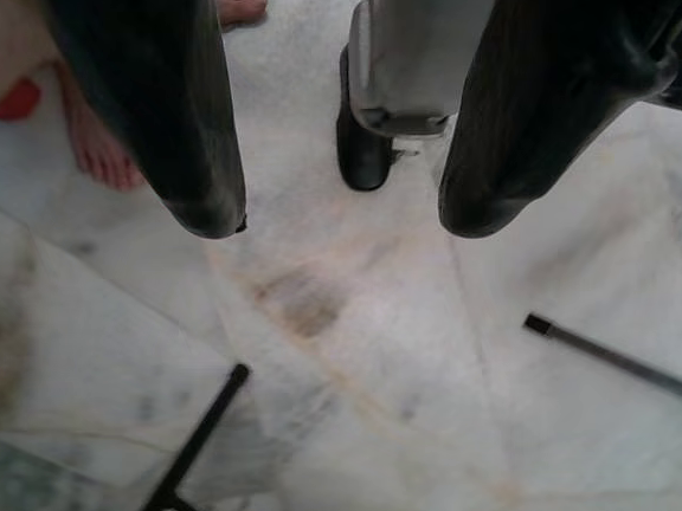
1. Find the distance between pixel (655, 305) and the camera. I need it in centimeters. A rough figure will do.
The depth is 66 cm.
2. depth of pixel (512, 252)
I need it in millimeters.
Somewhere near 646 mm.
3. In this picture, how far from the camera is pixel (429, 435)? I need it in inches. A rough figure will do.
25 in from the camera.
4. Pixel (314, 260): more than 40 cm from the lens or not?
yep
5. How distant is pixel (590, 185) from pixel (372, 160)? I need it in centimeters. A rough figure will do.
About 31 cm.
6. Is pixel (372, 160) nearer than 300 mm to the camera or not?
nope
